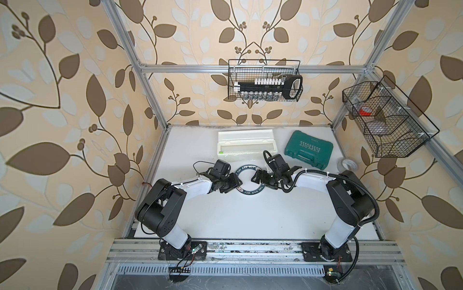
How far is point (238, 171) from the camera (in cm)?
99.5
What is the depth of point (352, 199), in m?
0.481
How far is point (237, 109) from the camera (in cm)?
115.5
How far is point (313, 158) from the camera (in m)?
1.013
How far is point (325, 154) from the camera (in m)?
1.037
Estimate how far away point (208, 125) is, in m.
1.260
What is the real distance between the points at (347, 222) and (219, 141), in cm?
72.9
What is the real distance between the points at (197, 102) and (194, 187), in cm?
69.5
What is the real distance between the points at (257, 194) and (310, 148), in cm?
41.8
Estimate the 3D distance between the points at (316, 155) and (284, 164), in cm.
35.3
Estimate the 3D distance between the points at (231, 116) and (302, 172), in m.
0.703
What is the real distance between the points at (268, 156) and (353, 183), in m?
0.436
